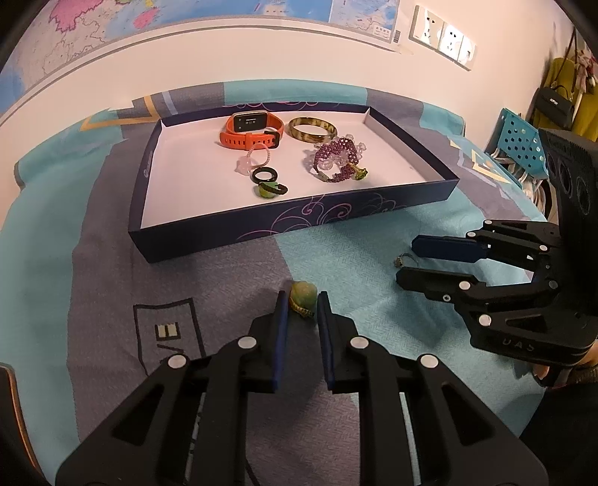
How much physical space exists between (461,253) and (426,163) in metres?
0.147

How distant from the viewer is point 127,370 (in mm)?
84

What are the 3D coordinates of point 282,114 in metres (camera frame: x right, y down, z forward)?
(-0.023, -0.163, 0.263)

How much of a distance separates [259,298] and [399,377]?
88mm

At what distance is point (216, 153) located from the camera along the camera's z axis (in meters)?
0.211

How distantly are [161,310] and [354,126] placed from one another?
32.2 cm

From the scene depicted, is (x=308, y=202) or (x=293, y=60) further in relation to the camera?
(x=293, y=60)

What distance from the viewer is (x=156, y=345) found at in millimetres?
99

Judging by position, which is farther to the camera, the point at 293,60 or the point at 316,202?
the point at 293,60

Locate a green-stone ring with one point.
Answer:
(304, 296)

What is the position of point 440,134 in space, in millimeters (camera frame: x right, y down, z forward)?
(295, -224, 382)

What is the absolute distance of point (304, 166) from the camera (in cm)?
21.4

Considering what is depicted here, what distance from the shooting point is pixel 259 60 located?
0.265 metres

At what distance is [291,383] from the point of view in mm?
101

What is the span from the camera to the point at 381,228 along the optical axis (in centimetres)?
17.8

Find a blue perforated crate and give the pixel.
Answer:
[519, 146]

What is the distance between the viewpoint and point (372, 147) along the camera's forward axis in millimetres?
265

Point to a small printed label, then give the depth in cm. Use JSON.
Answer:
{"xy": [167, 330], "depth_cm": 10.6}

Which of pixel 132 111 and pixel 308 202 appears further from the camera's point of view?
pixel 132 111

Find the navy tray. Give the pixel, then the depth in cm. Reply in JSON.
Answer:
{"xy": [261, 228], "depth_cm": 14.7}

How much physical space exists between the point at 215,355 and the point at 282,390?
0.049 meters
